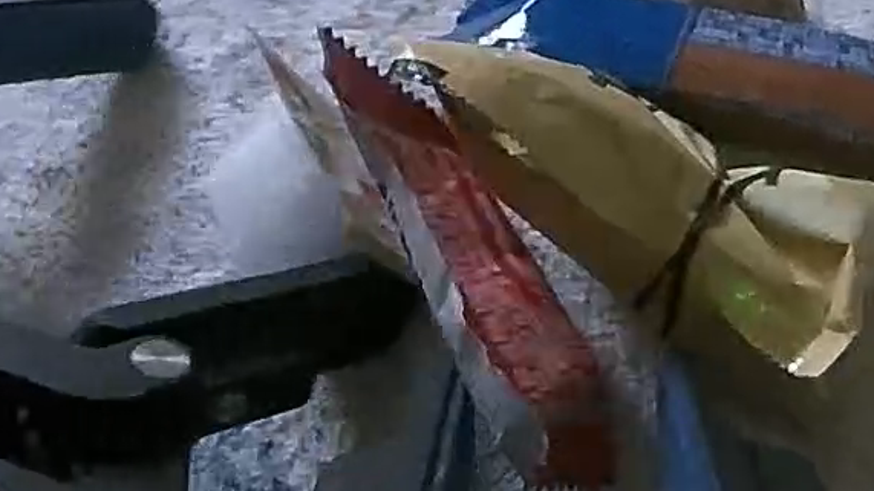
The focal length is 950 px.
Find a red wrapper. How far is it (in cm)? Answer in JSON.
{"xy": [521, 352], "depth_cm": 10.7}
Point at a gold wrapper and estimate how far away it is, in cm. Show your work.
Position in the image: (776, 256)
Edge pixels: (467, 145), (868, 296)
Size in the image = sqrt((868 - 467)^2 + (296 - 145)^2) = 428 px
Real size: about 5.7 cm
Distance from the camera = focal length * real size / size in the image = 950 * 5.7 / 428 = 12.7 cm
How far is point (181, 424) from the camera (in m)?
0.104
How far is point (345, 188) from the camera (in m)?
0.136
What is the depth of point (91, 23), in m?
0.182
